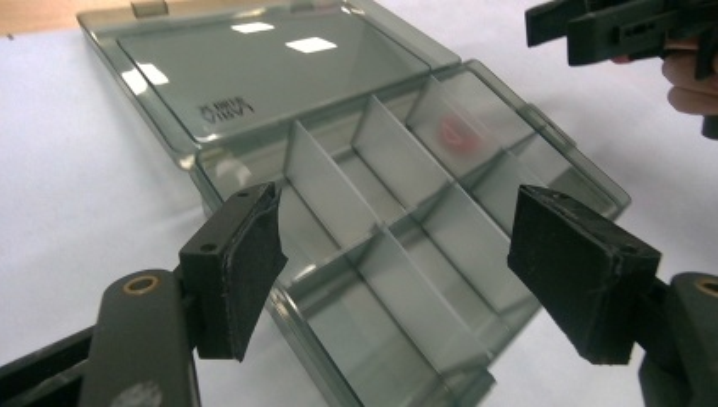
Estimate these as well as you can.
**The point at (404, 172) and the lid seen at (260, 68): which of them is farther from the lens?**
lid seen at (260, 68)

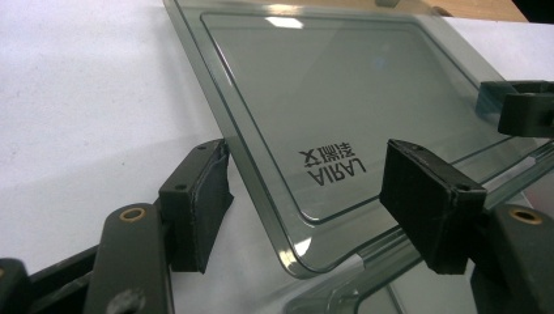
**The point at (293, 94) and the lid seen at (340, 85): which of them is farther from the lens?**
lid seen at (340, 85)

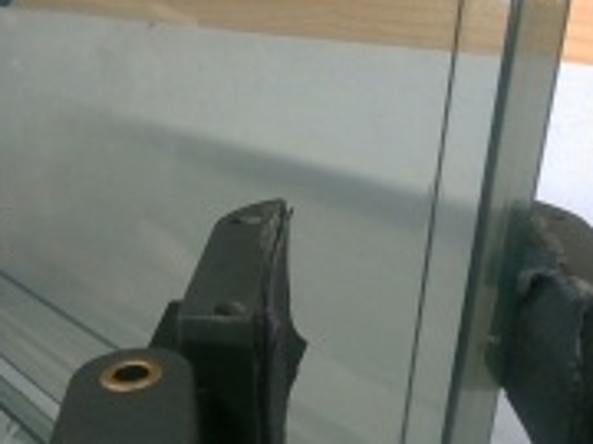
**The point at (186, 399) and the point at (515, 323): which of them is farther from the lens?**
point at (515, 323)

